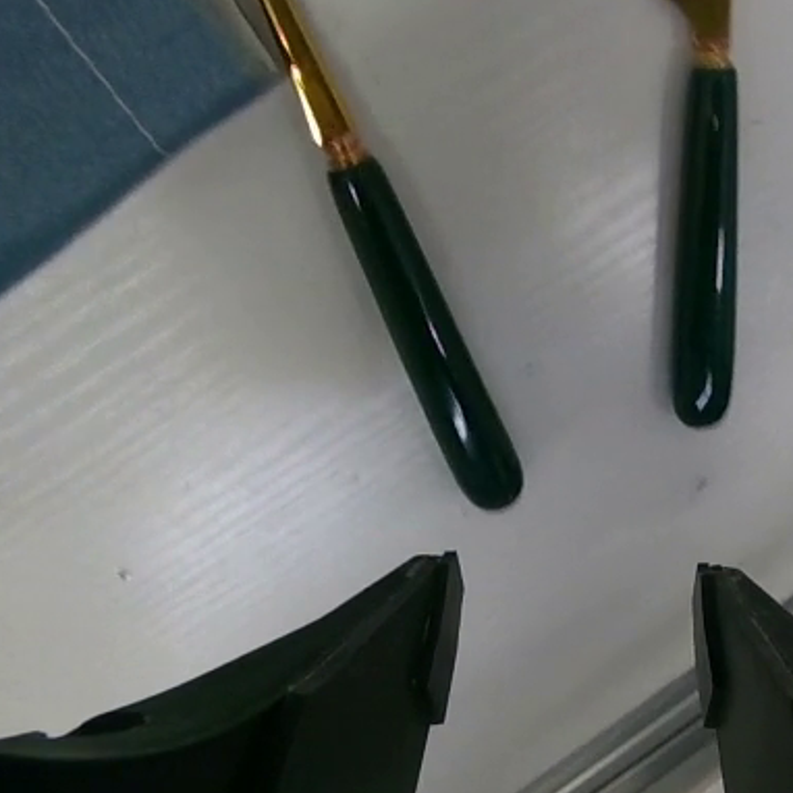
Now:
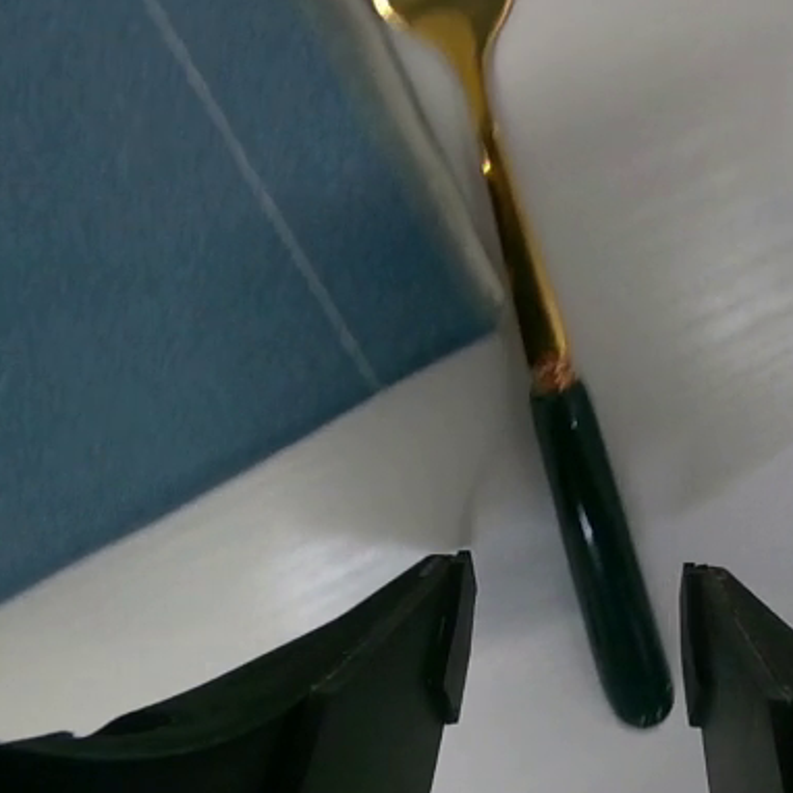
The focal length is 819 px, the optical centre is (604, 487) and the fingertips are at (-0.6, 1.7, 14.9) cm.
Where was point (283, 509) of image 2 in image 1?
[106, 298]
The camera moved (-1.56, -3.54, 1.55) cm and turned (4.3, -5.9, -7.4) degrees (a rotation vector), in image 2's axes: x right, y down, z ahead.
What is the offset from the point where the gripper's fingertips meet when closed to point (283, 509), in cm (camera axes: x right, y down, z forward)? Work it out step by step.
Match in image 1: (106, 298)
Lens distortion: small
Corrected for the turn = (106, 298) rotated by (-4.3, 5.9, 7.4) degrees = (244, 317)
Parallax in y = 317 - 509 = -192 px
Pixels from centre = 317 - 487 = -170 px
Depth = (focal length * move down - pixels from centre * move ahead) / parallax = (819 * (-3.54) - (-170) * 1.55) / (-192) = (-2899.26 - (-263.5)) / (-192) = -2635.76 / (-192) = 13.7 cm
Right of the camera = (x - centre x) * depth / focal length = (283 - 604) * 13.7 / 819 = -5.4 cm
Down from the camera = (y - centre y) * depth / focal length = (509 - 487) * 13.7 / 819 = 0.4 cm
Offset = (right, down, depth) - fingertips = (-5.4, 0.4, 13.7) - (-0.6, 1.7, 14.9) = (-4.8, -1.3, -1.2) cm
Is that point where the fingertips would close? maybe
